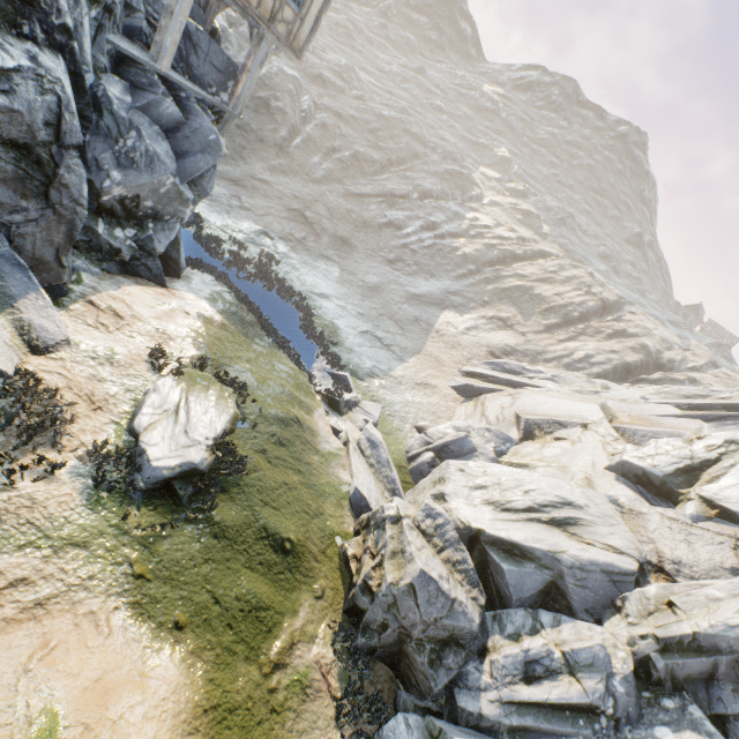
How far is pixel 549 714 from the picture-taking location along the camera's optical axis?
293 inches

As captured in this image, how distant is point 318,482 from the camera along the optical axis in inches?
437

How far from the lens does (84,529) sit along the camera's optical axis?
19.9 ft

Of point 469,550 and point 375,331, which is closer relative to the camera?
point 469,550

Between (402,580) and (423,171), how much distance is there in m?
45.1

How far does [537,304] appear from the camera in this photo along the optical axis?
113ft

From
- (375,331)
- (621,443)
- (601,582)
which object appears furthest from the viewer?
(375,331)

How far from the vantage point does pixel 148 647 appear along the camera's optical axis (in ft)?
18.2

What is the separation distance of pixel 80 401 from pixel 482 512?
34.6 feet

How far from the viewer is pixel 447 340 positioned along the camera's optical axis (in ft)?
89.0

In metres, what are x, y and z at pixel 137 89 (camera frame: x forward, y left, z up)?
(12.31, 7.71, 9.33)

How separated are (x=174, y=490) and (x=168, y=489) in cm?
16

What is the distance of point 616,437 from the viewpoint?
1652 cm

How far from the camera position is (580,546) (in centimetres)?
1028

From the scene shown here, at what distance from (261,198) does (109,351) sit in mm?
23016

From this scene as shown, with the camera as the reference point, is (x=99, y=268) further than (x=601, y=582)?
Yes

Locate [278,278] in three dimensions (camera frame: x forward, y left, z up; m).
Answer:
(21.92, 5.38, 5.38)

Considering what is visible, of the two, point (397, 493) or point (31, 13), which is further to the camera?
point (397, 493)

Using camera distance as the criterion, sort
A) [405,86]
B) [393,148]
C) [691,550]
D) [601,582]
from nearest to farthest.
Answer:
[601,582]
[691,550]
[393,148]
[405,86]

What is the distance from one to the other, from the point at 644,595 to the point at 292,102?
43.5 metres

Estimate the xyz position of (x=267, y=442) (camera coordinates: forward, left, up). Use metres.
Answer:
(10.45, 2.89, -2.07)

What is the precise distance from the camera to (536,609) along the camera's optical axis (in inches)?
380

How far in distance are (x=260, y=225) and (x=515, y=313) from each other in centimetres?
2224
